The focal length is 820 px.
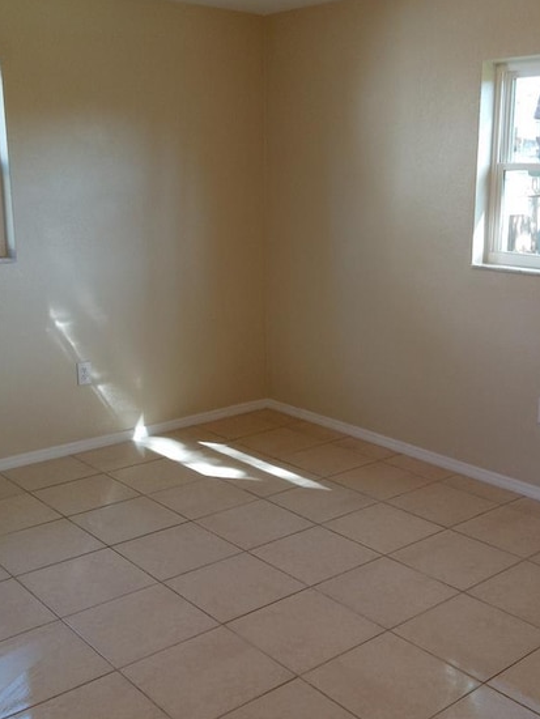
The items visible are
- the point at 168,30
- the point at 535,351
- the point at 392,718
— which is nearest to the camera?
the point at 392,718

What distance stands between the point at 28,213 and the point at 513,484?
2.60m

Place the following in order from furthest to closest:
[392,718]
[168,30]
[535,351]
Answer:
[168,30], [535,351], [392,718]

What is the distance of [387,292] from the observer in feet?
13.7

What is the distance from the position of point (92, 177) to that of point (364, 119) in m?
1.38

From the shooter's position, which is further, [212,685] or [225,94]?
[225,94]

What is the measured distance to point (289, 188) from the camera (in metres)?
4.61

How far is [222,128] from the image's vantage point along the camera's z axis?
4.54 meters

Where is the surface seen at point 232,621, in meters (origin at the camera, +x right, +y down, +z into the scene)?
(-0.12, 0.86, 2.70)

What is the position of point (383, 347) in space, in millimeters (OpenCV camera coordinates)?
(593, -65, 4245)

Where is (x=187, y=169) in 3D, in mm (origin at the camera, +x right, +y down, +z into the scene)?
(-438, -1019, 4444)

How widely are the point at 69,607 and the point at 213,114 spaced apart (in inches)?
109

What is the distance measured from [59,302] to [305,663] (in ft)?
7.69

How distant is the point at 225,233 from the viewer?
4.66 metres

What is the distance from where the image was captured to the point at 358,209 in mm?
4232

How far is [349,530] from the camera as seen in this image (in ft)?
11.0

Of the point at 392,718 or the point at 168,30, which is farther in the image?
the point at 168,30

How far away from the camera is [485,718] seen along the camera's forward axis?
220 centimetres

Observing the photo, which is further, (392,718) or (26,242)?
(26,242)

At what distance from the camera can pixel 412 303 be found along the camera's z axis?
160 inches

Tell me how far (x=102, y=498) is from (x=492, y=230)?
2149 millimetres

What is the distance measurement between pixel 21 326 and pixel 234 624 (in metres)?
2.00

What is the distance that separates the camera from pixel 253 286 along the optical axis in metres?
4.85
